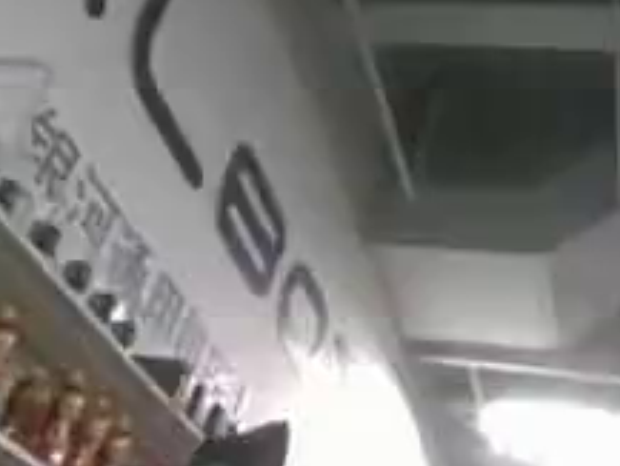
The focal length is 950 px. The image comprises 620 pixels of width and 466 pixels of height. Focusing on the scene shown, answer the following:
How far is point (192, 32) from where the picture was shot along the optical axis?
3226mm

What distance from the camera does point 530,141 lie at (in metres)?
5.126

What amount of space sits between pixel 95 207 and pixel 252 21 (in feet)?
3.854

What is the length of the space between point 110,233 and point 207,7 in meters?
0.909

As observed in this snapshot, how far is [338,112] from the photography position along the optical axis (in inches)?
179.85

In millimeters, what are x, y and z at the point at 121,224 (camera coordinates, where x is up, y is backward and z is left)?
(26, -2929, 553)

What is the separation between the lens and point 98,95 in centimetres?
276.9

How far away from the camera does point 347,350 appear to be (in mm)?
4916

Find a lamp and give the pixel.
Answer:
(564, 435)

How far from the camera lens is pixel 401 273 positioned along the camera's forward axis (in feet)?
17.152

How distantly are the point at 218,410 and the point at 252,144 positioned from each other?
1.048 m

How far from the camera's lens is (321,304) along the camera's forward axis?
4554 mm

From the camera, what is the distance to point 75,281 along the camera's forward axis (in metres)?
2.085

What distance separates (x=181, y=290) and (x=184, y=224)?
0.225 m

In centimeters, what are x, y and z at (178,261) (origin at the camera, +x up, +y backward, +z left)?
(-9.5, -325.9, 42.9)
